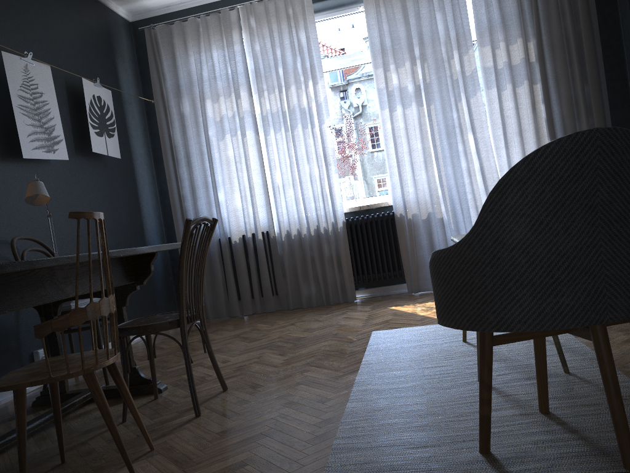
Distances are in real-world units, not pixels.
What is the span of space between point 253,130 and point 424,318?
2422 mm

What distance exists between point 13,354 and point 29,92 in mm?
1662

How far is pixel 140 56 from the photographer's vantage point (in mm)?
5283

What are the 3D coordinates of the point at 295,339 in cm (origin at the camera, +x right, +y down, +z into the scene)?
(-13, 61, 356)

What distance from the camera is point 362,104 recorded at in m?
5.15

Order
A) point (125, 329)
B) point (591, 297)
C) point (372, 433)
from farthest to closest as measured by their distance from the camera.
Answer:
point (125, 329) > point (372, 433) > point (591, 297)

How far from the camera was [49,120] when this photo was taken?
12.1 feet

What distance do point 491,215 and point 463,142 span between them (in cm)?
343

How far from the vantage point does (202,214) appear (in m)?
5.11

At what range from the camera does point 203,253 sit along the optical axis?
246cm

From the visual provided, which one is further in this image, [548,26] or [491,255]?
[548,26]

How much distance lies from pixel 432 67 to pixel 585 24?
1.23 meters

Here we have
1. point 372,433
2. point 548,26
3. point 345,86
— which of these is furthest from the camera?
point 345,86

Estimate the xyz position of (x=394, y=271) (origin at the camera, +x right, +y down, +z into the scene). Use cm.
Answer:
(70, 23, 486)

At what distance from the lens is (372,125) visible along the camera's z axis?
16.9 ft

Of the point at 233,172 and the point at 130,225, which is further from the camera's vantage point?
the point at 233,172

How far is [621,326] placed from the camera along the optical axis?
8.56 ft

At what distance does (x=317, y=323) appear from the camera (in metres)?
4.05

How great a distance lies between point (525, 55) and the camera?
450 centimetres

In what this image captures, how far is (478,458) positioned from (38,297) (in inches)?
63.2

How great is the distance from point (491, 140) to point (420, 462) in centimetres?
363

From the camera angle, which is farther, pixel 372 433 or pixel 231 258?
pixel 231 258

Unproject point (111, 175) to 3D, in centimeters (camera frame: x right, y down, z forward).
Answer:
(-169, -58, 454)
